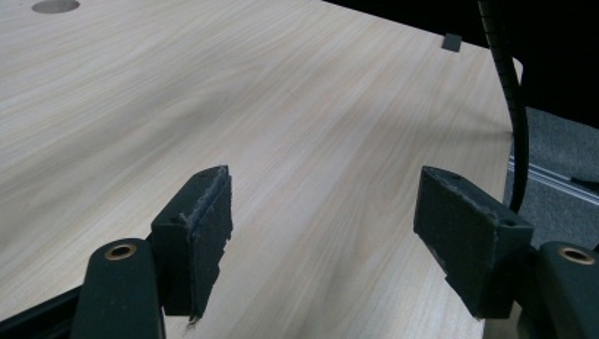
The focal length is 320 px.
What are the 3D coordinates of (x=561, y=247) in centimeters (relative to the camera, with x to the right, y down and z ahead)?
(5.5, 1.6, 6.6)

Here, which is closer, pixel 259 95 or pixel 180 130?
pixel 180 130

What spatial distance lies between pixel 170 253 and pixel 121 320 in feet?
0.07

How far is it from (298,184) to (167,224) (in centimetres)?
15.2

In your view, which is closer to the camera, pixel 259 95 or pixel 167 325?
pixel 167 325

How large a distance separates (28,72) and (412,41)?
1.324ft

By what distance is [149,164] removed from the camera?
0.22m

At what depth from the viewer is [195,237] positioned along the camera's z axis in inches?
2.72

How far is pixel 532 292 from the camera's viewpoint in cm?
6.7

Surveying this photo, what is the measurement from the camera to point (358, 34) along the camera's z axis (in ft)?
1.27

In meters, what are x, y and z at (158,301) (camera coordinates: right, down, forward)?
(-0.024, 0.023, 0.054)

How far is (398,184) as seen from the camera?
22.5 cm

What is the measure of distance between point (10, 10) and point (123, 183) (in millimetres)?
325

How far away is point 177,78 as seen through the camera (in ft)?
0.96

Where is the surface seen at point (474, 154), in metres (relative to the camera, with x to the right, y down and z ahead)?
(0.140, -0.012, 0.254)

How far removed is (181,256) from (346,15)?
0.43 m

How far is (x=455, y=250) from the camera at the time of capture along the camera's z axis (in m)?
0.08

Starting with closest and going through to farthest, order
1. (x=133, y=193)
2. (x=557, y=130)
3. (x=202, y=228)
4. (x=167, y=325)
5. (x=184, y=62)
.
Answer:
(x=202, y=228)
(x=167, y=325)
(x=133, y=193)
(x=184, y=62)
(x=557, y=130)

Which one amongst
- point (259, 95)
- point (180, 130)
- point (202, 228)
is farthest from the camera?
point (259, 95)

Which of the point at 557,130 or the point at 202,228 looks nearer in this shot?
the point at 202,228

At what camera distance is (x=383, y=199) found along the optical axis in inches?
8.42

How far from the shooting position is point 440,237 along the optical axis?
0.293 ft

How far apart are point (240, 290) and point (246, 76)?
207 mm
